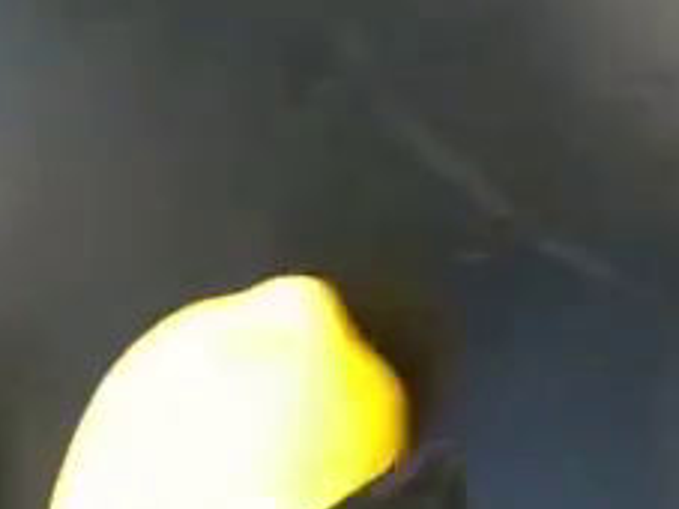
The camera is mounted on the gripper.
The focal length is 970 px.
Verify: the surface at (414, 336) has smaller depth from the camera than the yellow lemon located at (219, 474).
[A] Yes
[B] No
B
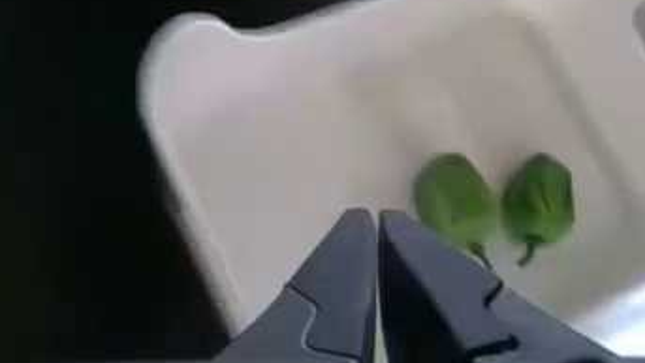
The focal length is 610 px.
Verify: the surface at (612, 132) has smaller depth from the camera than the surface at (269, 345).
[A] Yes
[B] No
B
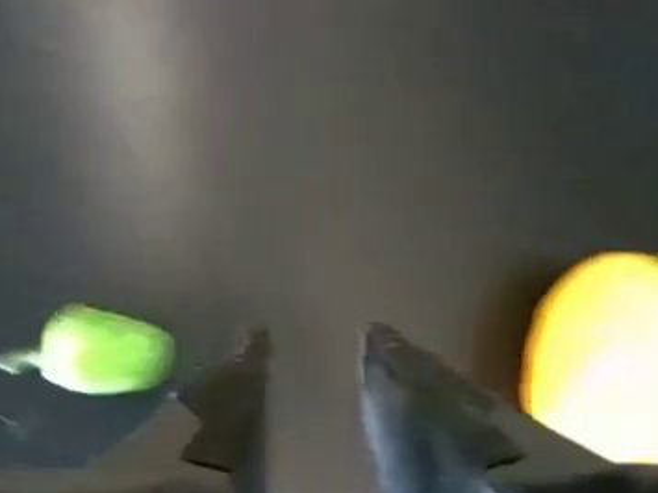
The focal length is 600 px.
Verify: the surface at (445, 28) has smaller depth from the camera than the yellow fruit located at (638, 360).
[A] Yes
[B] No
B
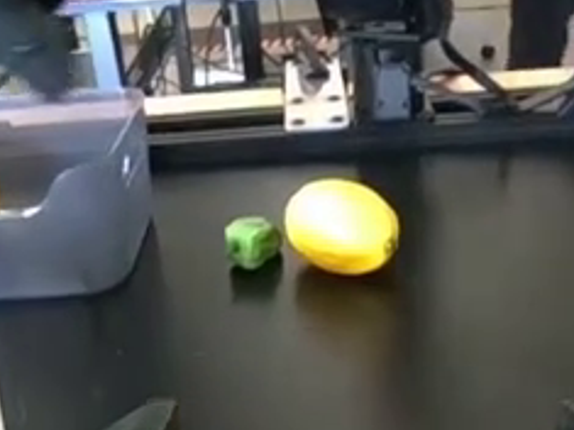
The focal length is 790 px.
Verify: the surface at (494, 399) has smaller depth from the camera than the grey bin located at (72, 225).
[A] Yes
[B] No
A
